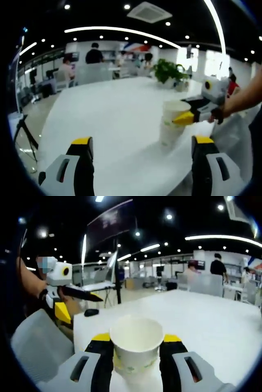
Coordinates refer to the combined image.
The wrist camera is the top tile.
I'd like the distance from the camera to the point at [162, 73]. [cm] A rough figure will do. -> About 78 cm
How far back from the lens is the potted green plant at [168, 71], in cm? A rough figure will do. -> About 75 cm
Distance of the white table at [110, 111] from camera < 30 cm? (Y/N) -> N
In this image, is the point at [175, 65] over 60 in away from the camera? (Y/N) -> N
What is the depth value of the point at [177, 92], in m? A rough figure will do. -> About 0.80 m
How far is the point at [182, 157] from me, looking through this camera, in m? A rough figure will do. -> About 0.21 m
